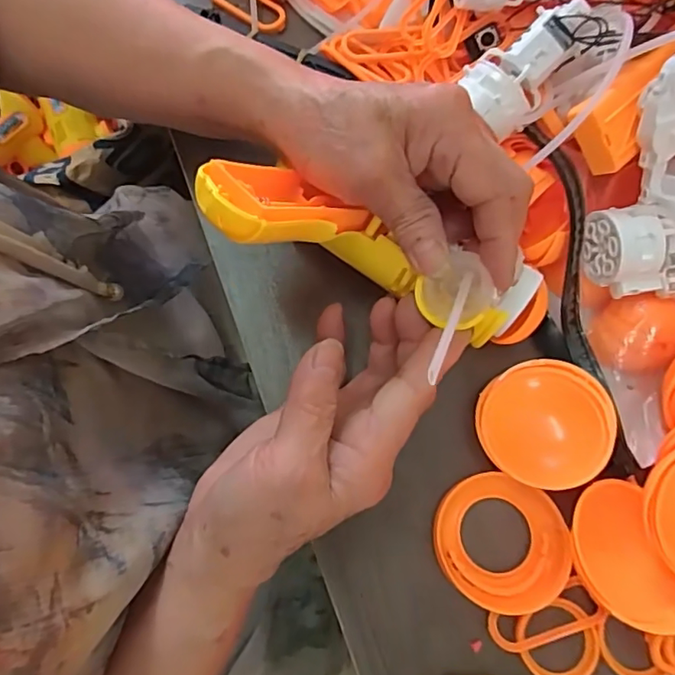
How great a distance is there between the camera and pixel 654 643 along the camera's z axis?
0.247 meters

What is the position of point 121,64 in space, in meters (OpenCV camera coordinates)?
(-0.101, -0.127, 0.244)

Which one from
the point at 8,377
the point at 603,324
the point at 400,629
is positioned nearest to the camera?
the point at 8,377

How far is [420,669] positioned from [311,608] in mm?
132

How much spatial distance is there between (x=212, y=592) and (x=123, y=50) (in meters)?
0.240

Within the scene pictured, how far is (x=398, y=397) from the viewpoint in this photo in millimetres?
226

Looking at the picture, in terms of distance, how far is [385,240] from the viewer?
24.5 cm

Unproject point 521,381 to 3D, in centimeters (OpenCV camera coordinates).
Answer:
(8.7, 2.0, 26.4)

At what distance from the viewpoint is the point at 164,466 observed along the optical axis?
0.274 meters

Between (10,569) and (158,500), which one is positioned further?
(158,500)

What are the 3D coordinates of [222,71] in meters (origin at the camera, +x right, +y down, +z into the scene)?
(-0.051, -0.117, 0.232)

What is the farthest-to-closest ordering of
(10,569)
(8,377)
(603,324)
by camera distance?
(603,324) > (8,377) > (10,569)

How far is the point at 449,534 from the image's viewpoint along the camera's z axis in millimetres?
260

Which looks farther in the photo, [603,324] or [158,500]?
[603,324]

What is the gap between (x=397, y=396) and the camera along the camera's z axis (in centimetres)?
22.7

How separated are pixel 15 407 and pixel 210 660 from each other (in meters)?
0.128

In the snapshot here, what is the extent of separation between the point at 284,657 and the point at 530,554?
0.195m

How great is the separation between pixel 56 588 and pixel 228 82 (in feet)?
0.680

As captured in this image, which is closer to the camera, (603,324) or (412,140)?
(412,140)

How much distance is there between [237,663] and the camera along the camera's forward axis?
1.106 feet

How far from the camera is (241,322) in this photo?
286 mm

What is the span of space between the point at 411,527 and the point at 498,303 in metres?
0.112

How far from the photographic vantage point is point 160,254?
39.1 cm
